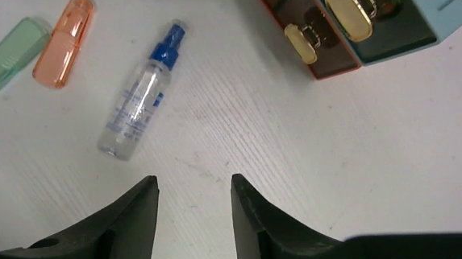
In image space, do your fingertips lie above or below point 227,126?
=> below
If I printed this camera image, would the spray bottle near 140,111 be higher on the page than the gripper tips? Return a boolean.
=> true
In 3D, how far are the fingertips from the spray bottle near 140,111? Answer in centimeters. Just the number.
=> 13.6
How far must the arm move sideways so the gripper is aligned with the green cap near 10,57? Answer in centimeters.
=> left: 16.1
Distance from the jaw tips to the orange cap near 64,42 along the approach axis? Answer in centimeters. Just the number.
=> 16.2
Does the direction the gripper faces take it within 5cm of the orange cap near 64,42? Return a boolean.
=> false
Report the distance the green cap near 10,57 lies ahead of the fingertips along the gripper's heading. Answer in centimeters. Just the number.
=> 14.8
